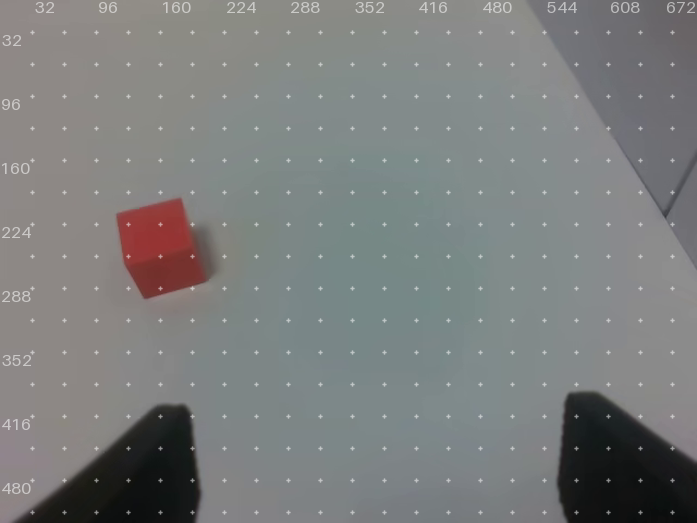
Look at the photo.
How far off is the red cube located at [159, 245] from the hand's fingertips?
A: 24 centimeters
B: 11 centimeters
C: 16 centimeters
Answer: A: 24 centimeters
